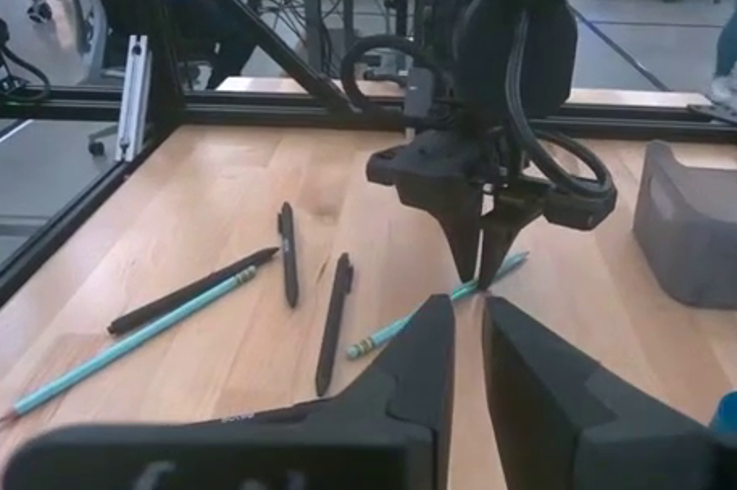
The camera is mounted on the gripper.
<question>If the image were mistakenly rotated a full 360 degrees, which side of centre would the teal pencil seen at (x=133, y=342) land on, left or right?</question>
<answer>Left.</answer>
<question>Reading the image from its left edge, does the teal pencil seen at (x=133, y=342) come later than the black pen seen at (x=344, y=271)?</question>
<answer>No.</answer>
